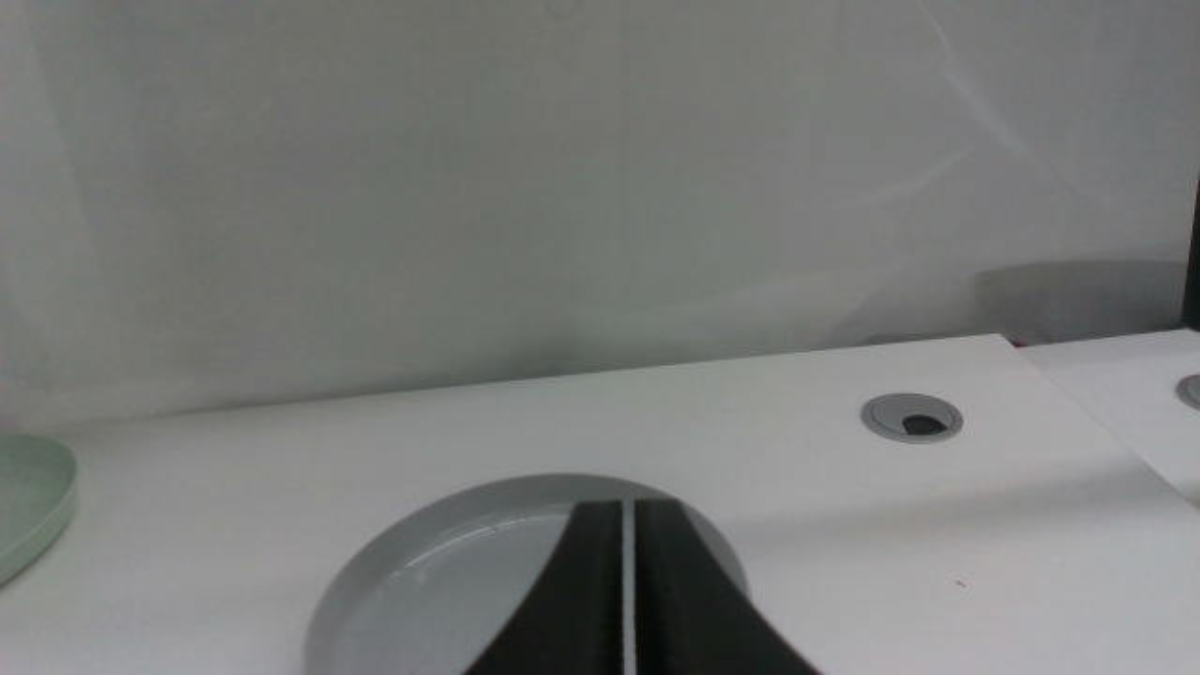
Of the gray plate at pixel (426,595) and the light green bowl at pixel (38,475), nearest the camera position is the gray plate.
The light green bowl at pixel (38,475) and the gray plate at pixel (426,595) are 30 centimetres apart.
